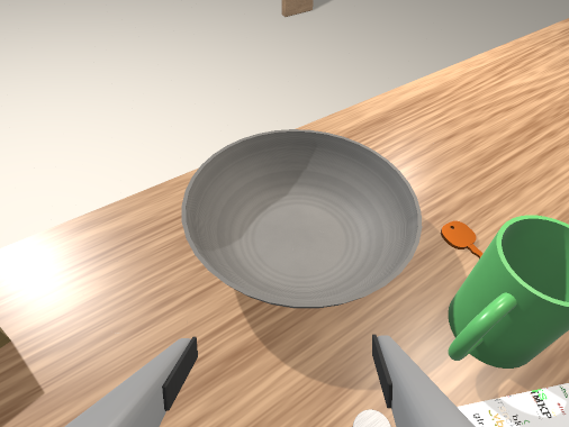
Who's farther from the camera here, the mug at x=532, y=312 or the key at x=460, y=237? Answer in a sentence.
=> Of the mug at x=532, y=312 and the key at x=460, y=237, the one sitting further away is the key.
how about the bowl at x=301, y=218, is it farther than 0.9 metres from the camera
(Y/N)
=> N
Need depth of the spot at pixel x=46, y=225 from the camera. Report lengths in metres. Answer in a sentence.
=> The camera depth at the spot at pixel x=46, y=225 is 1.307 metres.
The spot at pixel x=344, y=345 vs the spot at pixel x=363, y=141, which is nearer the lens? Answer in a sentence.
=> Of the spot at pixel x=344, y=345 and the spot at pixel x=363, y=141, the lower depth value goes to the spot at pixel x=344, y=345.
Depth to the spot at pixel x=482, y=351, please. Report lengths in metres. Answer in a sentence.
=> From the viewpoint of this photo, the spot at pixel x=482, y=351 is 0.270 metres away.
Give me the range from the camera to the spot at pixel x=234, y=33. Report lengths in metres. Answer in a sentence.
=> From the lens, the spot at pixel x=234, y=33 is about 2.229 metres away.
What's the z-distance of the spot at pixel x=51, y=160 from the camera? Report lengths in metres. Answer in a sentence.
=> The estimated depth of the spot at pixel x=51, y=160 from the camera is 1.509 metres.
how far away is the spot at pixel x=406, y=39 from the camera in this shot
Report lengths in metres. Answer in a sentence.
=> Relative to the camera, the spot at pixel x=406, y=39 sits at a depth of 2.266 metres.
